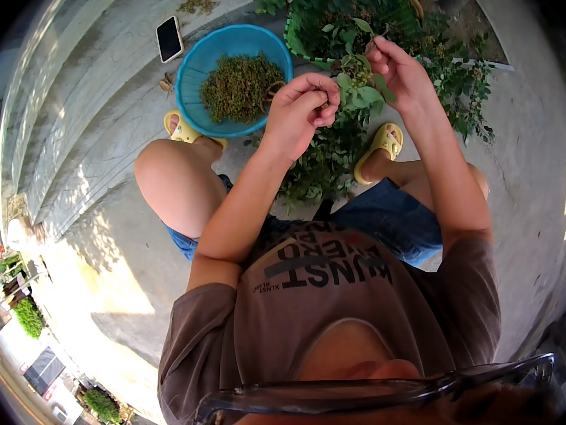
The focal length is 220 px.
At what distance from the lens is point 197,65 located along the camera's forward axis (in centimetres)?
52.9

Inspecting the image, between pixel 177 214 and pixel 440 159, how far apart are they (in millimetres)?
410

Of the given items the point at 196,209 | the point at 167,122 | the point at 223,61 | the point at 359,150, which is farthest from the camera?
the point at 359,150

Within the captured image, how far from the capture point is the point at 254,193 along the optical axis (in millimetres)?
295

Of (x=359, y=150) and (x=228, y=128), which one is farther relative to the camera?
(x=359, y=150)

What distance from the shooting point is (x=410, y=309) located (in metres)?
0.206

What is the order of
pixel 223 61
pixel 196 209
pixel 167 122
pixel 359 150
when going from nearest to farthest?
pixel 196 209, pixel 223 61, pixel 167 122, pixel 359 150

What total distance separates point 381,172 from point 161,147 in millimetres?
599

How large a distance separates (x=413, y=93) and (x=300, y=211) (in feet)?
2.199

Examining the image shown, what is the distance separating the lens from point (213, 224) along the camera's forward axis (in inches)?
12.57

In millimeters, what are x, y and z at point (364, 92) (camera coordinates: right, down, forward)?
(108, -163, 247)

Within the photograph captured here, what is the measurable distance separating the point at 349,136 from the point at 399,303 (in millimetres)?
612

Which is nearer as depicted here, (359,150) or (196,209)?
(196,209)

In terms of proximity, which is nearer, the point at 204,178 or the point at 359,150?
the point at 204,178

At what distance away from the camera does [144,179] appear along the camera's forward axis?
0.992ft

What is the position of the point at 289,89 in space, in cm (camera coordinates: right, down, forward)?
(0.6, -14.8, 23.3)

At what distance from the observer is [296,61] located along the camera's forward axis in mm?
529

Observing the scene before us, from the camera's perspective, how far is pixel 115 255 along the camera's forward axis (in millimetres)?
1159

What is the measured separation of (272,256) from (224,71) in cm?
59.8

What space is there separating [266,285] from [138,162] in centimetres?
27.7

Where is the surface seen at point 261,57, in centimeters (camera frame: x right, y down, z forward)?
(-7.0, -48.4, 55.5)

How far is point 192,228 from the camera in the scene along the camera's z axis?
0.366 meters

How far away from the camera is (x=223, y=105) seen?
23.47 inches
